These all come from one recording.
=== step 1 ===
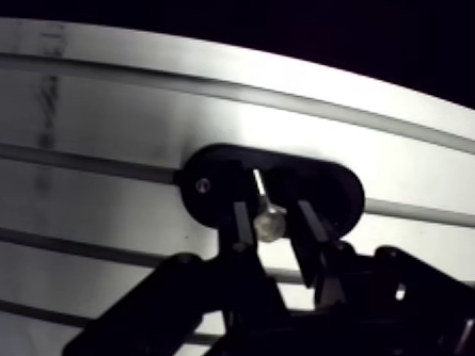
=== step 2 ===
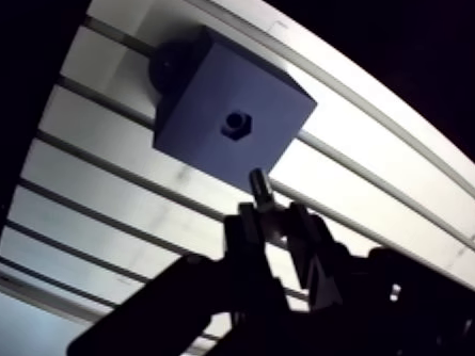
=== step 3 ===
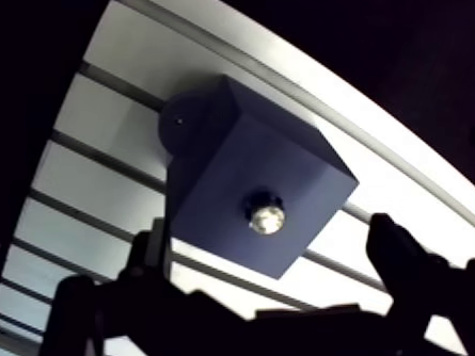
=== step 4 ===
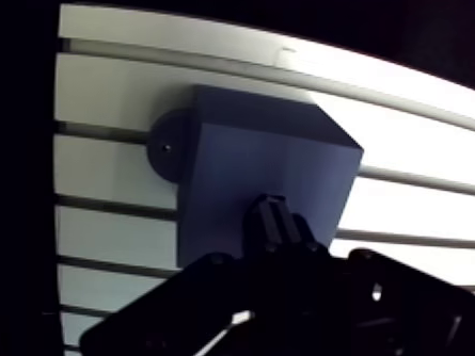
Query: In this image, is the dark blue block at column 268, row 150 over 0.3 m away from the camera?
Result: No
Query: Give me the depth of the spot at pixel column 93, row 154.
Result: 0.237 m
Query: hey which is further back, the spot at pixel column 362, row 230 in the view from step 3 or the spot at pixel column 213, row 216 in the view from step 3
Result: The spot at pixel column 362, row 230 in the view from step 3
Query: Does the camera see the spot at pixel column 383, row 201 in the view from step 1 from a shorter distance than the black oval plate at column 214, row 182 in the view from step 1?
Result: No
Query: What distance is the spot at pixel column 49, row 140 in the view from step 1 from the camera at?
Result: 0.201 m
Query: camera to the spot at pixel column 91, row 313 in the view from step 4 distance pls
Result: 0.295 m
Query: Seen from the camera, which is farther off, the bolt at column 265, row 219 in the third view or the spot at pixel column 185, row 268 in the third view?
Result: The spot at pixel column 185, row 268 in the third view
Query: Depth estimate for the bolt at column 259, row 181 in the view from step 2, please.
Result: 0.201 m
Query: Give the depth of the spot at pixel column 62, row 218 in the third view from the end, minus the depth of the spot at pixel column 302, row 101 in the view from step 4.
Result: 0.100 m
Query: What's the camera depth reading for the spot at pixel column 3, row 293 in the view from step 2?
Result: 0.358 m
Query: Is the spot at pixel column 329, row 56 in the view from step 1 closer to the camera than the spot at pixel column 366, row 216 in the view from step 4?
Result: Yes
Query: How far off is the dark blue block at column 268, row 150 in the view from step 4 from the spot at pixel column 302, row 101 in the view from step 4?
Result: 0.078 m
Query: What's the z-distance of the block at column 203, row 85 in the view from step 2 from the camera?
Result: 0.230 m
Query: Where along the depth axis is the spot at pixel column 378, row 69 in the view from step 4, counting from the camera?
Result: 0.236 m
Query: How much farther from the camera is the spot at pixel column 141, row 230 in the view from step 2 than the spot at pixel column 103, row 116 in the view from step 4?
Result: 0.136 m
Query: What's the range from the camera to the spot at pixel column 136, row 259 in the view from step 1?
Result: 0.227 m
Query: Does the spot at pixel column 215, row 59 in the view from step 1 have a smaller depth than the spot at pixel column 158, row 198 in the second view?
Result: Yes
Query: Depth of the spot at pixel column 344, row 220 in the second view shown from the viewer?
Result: 0.392 m
